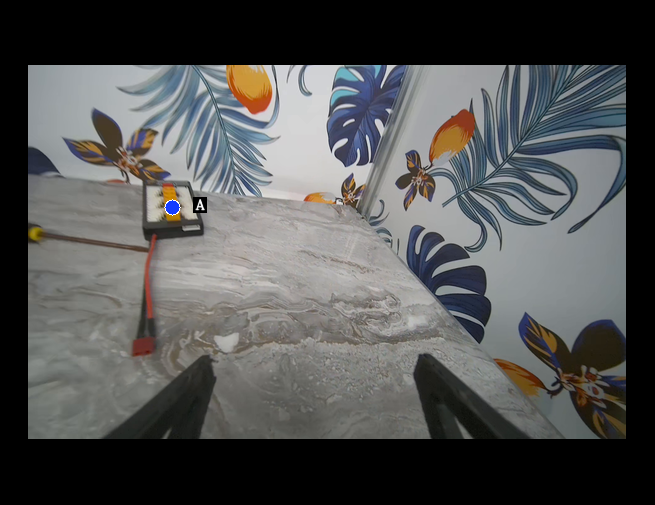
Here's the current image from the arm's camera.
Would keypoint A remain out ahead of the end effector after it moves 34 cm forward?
no
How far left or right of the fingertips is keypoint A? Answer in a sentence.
Relative to the jaws, the side-to-side position of keypoint A is 21.7 cm left.
